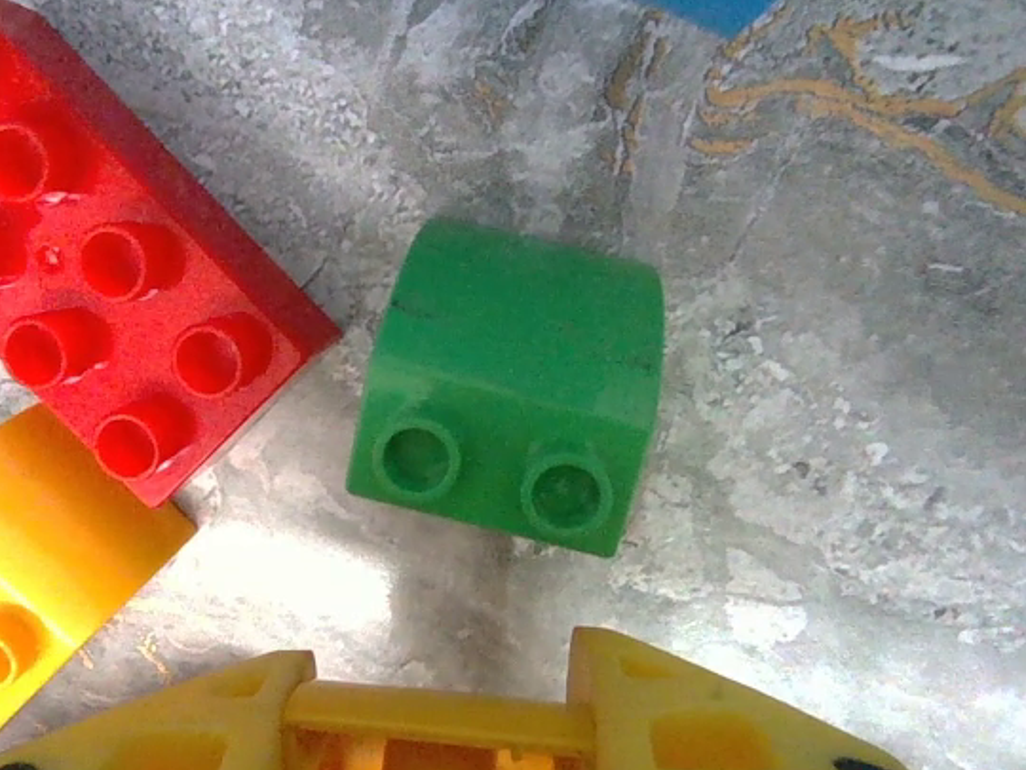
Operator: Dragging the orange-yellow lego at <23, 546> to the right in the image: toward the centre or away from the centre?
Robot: toward the centre
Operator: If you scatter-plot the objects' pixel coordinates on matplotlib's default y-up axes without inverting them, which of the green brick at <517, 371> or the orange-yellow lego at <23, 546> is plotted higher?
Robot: the orange-yellow lego
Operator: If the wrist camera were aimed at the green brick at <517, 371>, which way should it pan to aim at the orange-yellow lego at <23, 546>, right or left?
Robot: left
